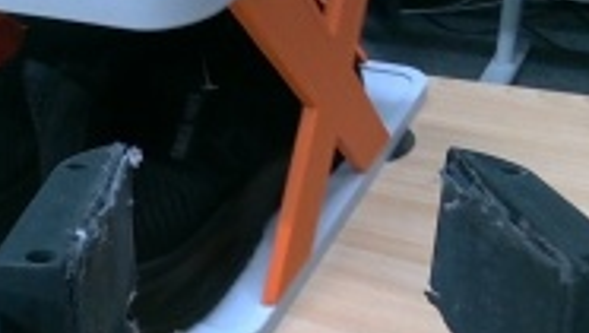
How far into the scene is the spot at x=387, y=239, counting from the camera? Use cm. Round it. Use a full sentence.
The range from the camera to the spot at x=387, y=239 is 36 cm.
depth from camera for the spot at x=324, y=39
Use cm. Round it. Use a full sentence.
From where the picture was taken, the spot at x=324, y=39 is about 30 cm away.
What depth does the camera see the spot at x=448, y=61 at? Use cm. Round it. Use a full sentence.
Along the camera's viewing axis, the spot at x=448, y=61 is 182 cm out.
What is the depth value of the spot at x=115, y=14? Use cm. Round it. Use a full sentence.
In camera coordinates, the spot at x=115, y=14 has a depth of 21 cm.
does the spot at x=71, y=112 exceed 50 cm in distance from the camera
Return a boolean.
false
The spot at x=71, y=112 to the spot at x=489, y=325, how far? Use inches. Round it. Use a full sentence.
The spot at x=71, y=112 and the spot at x=489, y=325 sit about 8 in from each other.
